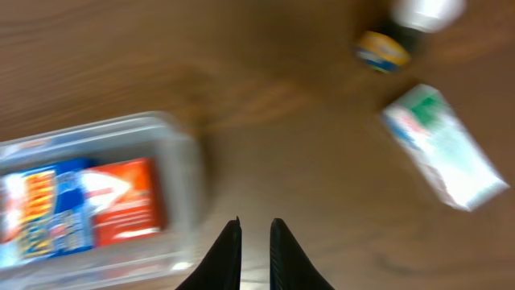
If the gripper was sweeping leftward in the camera view to line up with the bottle @ (389, 43) and stopped now, which describes its error, stopped short or overshot?
Answer: Overshot.
If the camera turned toward the container @ (86, 265) and badly overshot, from which edge of the view would the container @ (86, 265) leave, left or right?
Answer: Right.
Hand placement for shoving the bottle @ (389, 43) toward the gripper: left or right side of it, from the camera's view?
Answer: Right.
